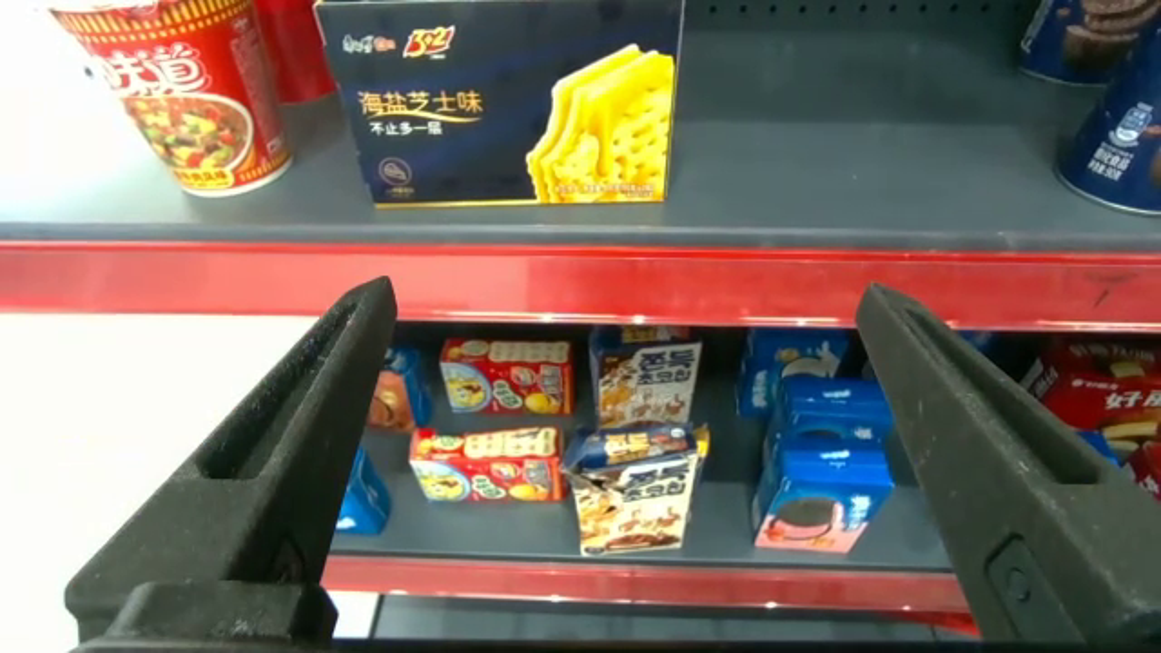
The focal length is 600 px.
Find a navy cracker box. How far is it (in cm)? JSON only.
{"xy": [510, 93], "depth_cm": 27.7}
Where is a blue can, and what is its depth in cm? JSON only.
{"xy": [1111, 162], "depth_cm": 30.7}
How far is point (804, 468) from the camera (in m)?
0.516
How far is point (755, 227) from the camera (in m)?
0.305
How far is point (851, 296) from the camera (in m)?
0.307
